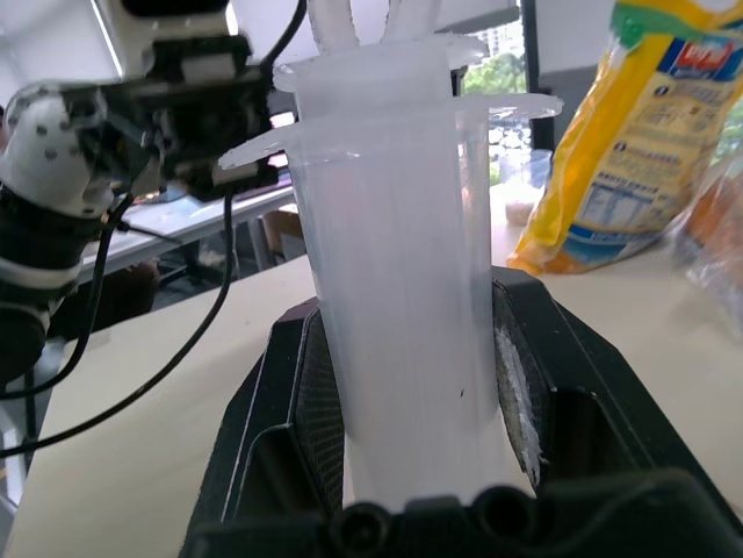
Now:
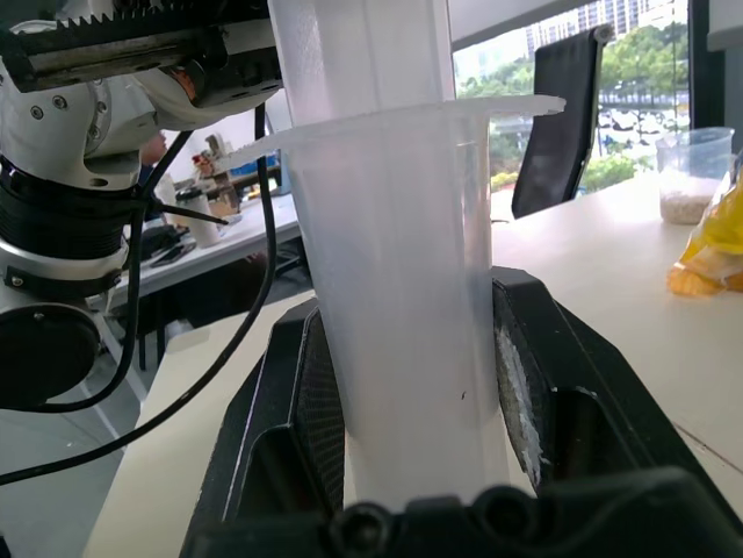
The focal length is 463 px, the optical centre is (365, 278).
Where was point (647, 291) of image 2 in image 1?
hidden
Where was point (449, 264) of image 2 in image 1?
moved
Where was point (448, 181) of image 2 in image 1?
moved
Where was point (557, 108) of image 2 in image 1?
on the gripper
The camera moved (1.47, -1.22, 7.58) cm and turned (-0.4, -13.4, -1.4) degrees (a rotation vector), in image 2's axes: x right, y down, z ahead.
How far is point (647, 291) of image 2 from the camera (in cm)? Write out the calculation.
In image 1: hidden, so can't triangulate
Depth ≈ 40.5 cm
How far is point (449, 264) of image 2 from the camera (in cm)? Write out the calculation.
In image 1: it moved, so can't triangulate
Depth ≈ 7.5 cm
